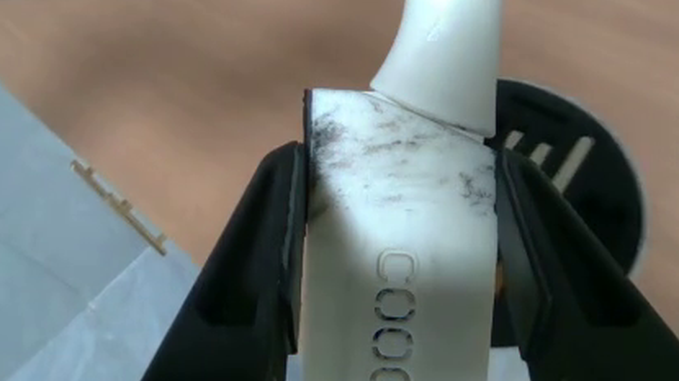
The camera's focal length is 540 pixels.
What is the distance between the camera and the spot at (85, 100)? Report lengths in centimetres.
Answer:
67.1 centimetres
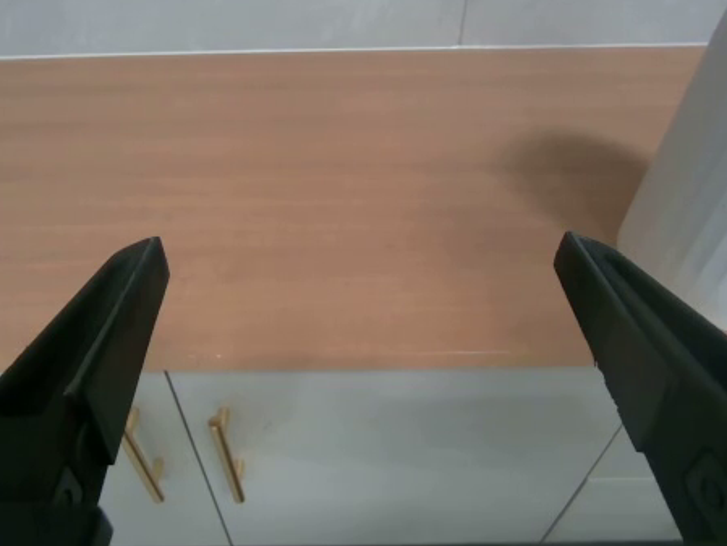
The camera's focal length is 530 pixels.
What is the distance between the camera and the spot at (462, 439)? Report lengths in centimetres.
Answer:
47.8 centimetres
